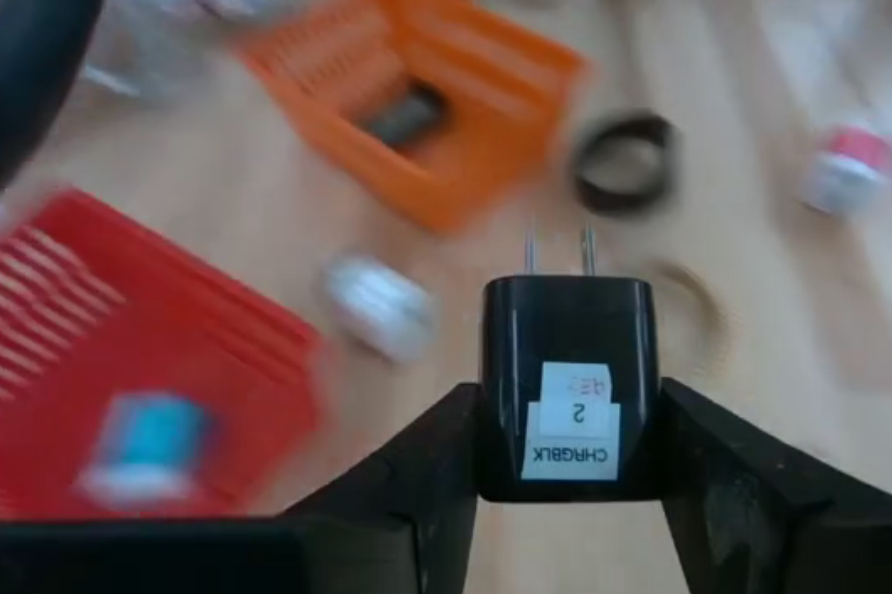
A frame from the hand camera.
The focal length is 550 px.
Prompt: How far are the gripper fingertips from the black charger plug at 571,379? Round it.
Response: 2 cm.

